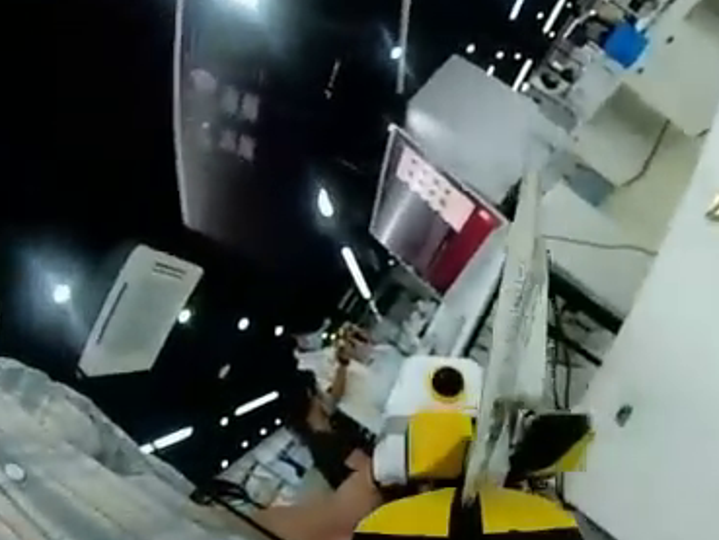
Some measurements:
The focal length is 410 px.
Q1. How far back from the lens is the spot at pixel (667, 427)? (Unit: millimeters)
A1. 255 millimeters

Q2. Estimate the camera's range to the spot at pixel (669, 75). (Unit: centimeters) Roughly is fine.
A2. 195 centimeters

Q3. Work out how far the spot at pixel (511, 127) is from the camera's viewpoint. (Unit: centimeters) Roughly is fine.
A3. 443 centimeters

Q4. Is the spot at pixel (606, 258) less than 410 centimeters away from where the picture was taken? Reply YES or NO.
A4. YES

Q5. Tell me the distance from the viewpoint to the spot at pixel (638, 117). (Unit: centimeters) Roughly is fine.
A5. 300 centimeters

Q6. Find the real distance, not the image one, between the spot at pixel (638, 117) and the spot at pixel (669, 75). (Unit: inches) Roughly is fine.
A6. 46 inches

